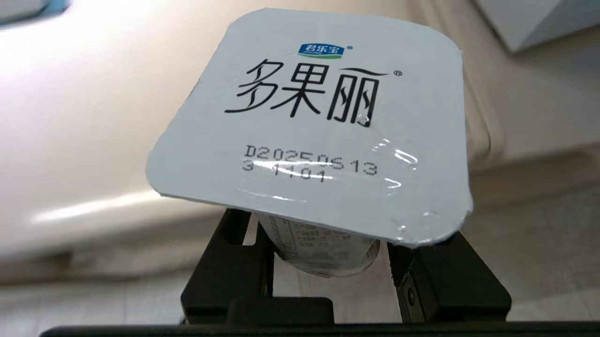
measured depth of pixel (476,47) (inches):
13.7
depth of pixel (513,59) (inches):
13.4
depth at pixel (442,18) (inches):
13.0
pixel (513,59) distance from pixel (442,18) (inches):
3.8
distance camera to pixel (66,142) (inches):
13.4
